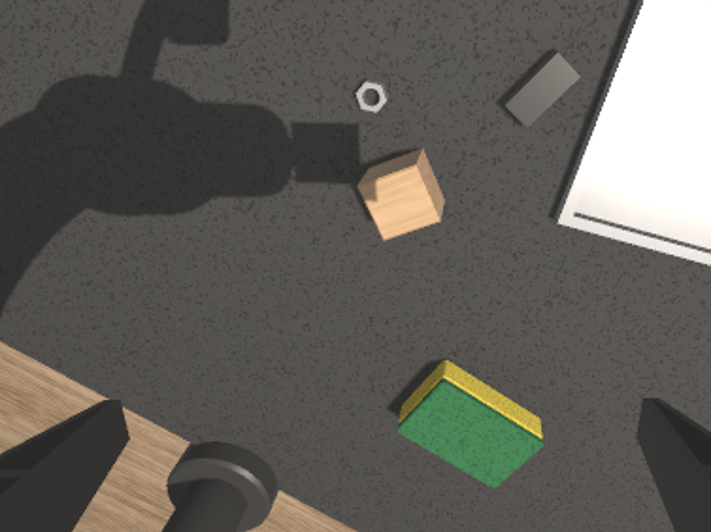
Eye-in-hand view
1. Work out how far the block near [542, 89] is from the camera's viewpoint. (in meters) Roughly is fine. Format: JSON
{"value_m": 0.27}
2. How far away does the cube near [402, 195] sit from the point where this was shot in meters? Roughly is fine. Format: JSON
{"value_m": 0.29}
3. Could you tell me how far apart the tray near [700, 104] and the block near [542, 89] really are in meters? Roughly is fine. Format: JSON
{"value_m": 0.09}
4. Depth estimate for the nut near [364, 100], please. (in meters) Roughly is fine. Format: JSON
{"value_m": 0.30}
5. From where this photo was taken, how far away is the sponge near [470, 425] in meters? Roughly is fine. Format: JSON
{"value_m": 0.37}
